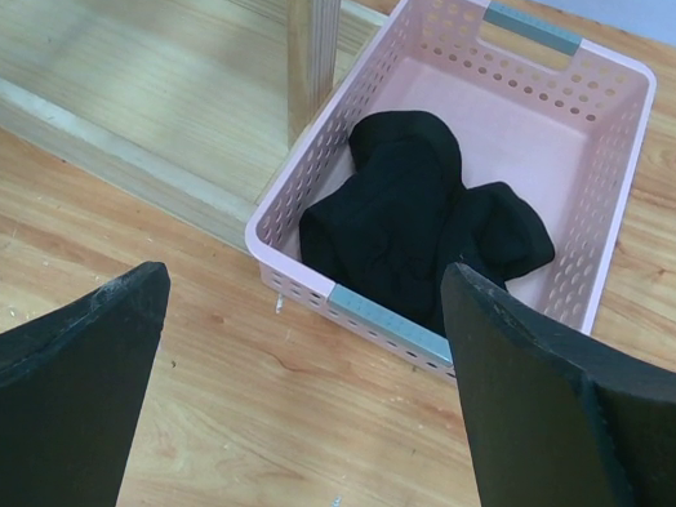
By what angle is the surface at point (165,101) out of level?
~1°
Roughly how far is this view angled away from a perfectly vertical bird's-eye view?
~25°
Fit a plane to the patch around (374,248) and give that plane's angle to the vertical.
~52°
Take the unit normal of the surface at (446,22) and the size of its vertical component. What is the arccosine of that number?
~86°
